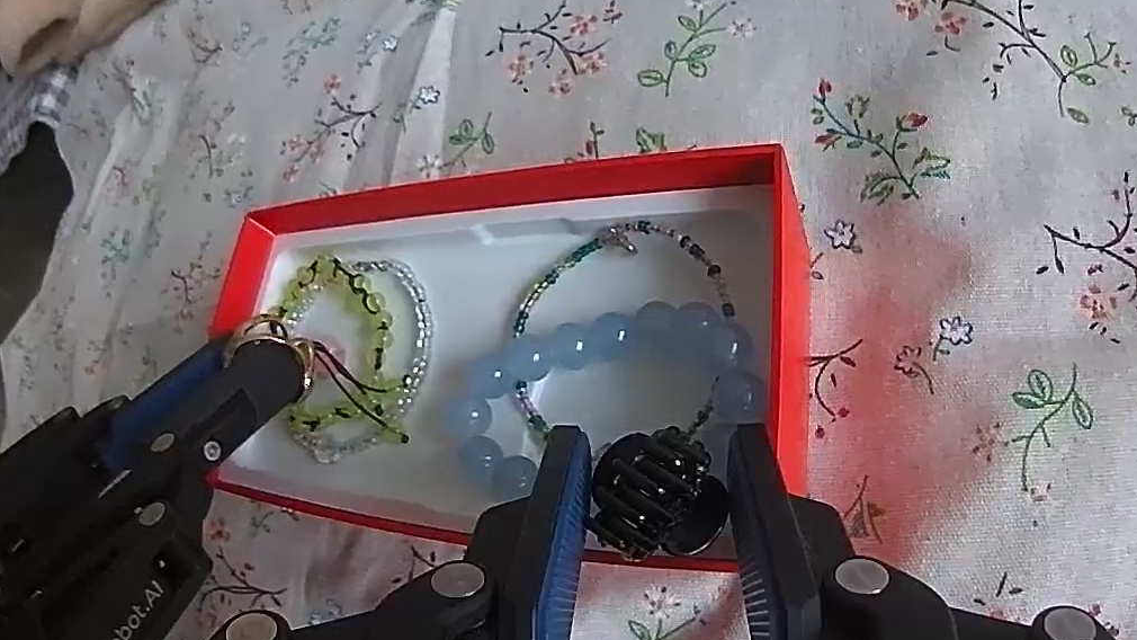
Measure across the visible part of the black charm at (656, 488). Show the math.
True span: about 2.2 cm
Endpoints: (651, 435), (663, 552)
Span in the image = sqrt((663 - 651)^2 + (552 - 435)^2) = 118 px
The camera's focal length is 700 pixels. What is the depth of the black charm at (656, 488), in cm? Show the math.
Depth = focal length * true span / span in the image = 700 * 2.2 / 118 = 13.1 cm
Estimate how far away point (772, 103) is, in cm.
21.9
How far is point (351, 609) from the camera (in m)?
0.19
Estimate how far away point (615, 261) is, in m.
0.17
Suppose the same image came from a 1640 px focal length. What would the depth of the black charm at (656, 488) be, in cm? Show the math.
Depth = focal length * true span / span in the image = 1640 * 2.2 / 118 = 30.6 cm
